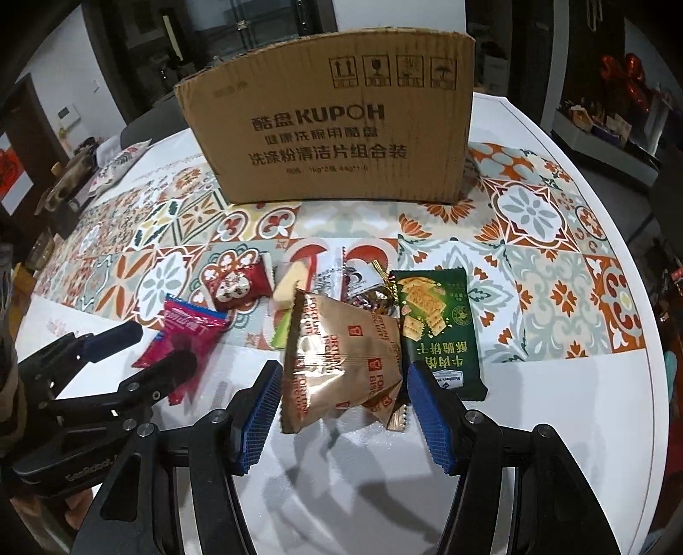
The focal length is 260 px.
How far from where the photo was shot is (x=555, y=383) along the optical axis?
12.6cm

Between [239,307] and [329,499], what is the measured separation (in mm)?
148

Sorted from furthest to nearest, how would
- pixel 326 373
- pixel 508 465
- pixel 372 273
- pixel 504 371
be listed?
pixel 372 273
pixel 504 371
pixel 326 373
pixel 508 465

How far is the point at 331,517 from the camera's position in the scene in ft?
0.358

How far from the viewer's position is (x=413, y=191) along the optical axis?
210 millimetres

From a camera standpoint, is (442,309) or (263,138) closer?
(442,309)

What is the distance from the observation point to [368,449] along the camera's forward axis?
5.08 inches

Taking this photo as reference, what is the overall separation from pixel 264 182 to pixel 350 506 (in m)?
0.263

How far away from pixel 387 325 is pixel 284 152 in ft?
0.533

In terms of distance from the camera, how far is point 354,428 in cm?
13.6

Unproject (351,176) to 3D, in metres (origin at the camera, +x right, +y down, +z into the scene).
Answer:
(0.005, -0.099, 0.206)

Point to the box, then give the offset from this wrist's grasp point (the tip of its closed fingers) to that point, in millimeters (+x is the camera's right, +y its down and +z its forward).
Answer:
[333,120], offset (-10, -162, 31)

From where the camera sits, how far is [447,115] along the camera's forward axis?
14.0cm

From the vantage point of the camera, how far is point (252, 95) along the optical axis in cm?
14.4

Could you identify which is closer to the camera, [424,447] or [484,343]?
[424,447]

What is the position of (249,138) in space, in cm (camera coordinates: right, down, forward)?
(-8.0, -12.9, 18.0)

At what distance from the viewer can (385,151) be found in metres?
0.178

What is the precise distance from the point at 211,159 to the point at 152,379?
0.199 meters
